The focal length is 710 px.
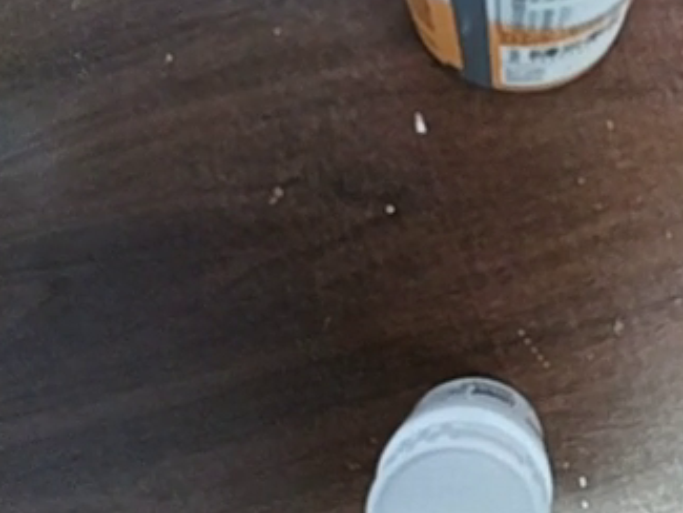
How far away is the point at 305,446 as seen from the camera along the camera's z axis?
17.0 cm

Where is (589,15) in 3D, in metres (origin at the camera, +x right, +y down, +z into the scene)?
(0.043, -0.042, 0.113)

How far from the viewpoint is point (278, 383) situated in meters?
0.17

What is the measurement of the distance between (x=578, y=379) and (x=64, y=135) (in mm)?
152

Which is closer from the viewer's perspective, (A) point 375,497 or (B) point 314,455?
(A) point 375,497

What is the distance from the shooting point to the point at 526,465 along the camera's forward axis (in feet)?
0.35

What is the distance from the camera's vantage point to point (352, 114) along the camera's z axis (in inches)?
6.73

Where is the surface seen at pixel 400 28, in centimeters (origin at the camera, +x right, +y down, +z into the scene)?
(1.4, -5.7, 16.9)

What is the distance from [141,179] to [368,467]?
3.70 inches

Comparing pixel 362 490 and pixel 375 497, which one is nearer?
pixel 375 497

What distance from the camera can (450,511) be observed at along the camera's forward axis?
10.4cm

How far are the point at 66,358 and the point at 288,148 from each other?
0.09 metres

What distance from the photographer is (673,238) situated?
0.498 feet

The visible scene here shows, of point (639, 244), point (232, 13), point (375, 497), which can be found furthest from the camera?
point (232, 13)

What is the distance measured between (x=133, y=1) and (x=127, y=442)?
12.1 cm

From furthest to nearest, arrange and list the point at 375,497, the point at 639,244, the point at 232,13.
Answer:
the point at 232,13 → the point at 639,244 → the point at 375,497

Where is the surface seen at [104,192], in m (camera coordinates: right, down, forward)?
(-0.065, -0.017, 0.186)

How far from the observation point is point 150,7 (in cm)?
18.6

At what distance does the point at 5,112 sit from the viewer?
19.6 cm

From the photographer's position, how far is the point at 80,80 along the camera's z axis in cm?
19.0

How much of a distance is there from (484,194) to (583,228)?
0.081 ft

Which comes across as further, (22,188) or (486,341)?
(22,188)

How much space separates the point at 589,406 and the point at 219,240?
99mm
